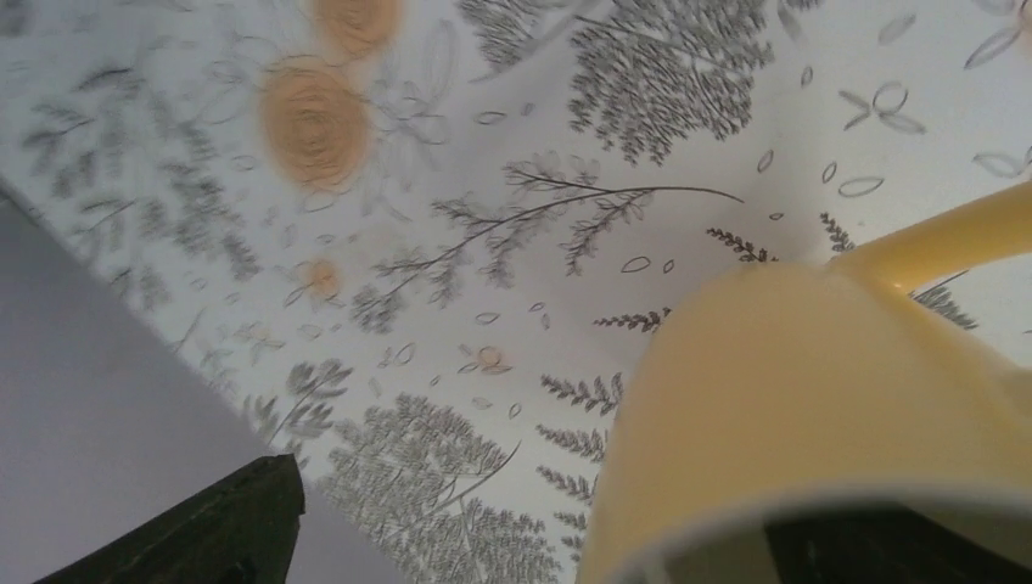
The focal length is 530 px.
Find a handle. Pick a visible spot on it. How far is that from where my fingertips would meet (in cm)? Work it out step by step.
Where the fingertips would meet: pixel (528, 481), depth: about 9.5 cm
Handle: pixel (908, 267), depth: about 13.1 cm
Forward = object depth - fingertip depth = 13.1 - 9.5 = 3.6 cm
Right of the fingertips: about 9.6 cm
Down from the fingertips: about -4.0 cm
Total distance = sqrt(forward^2 + right^2 + down^2) = sqrt(3.6^2 + 9.6^2 + (-4.0)^2) = 11.0 cm
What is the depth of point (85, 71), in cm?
18.1
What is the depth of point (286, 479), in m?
0.09
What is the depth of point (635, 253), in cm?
15.3
